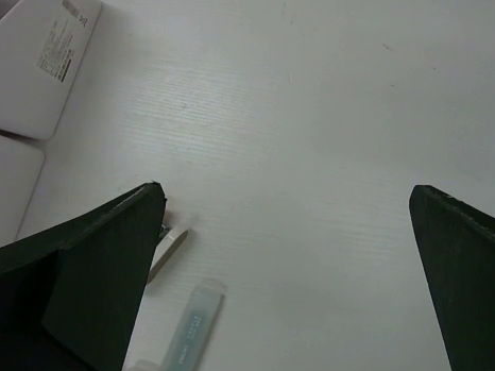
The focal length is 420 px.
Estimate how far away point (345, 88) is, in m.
0.37
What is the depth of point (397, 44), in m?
0.38
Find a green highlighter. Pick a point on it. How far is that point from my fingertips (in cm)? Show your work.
Where the fingertips would meet: pixel (284, 193), depth ≈ 14.9 cm
Green highlighter: pixel (192, 333), depth ≈ 32.2 cm
Ahead = object depth - fingertip depth = 32.2 - 14.9 = 17.3 cm
Right of the fingertips ≈ -7.1 cm
Down from the fingertips ≈ 13.3 cm
Straight-line distance = √(ahead² + right² + down²) = √(17.3² + (-7.1)² + 13.3²) = 22.9 cm
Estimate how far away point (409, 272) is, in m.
0.34
